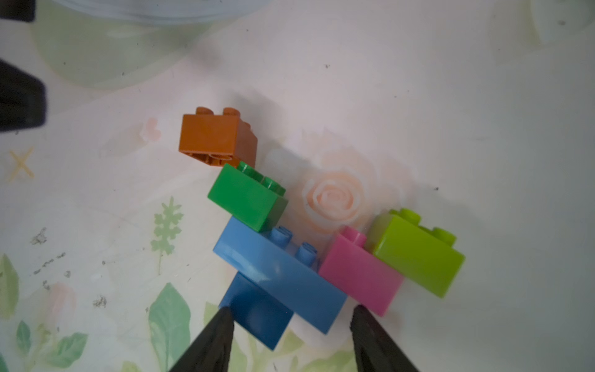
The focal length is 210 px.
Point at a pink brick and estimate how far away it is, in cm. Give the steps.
Position in the image: (352, 269)
Opposite edges: (330, 247), (396, 292)
Size in pixels = sqrt((396 - 330)**2 + (292 - 247)**2) = 80 px
True size ~ 3.5 cm
Depth = focal length * true size / size in pixels = 210 * 3.5 / 80 = 9.2 cm
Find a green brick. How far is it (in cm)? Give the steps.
Position in the image: (414, 248)
Opposite edges: (400, 272), (427, 228)
Size in pixels = sqrt((427 - 400)**2 + (272 - 228)**2) = 52 px
True size ~ 2.2 cm
Depth = focal length * true size / size in pixels = 210 * 2.2 / 52 = 8.9 cm
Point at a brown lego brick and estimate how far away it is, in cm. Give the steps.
Position in the image: (218, 138)
Opposite edges: (180, 134), (256, 138)
Size in pixels = sqrt((256 - 180)**2 + (138 - 134)**2) = 76 px
True size ~ 4.2 cm
Depth = focal length * true size / size in pixels = 210 * 4.2 / 76 = 11.6 cm
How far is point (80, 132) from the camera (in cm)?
16.3
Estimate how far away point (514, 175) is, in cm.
11.5
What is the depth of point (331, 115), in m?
0.13
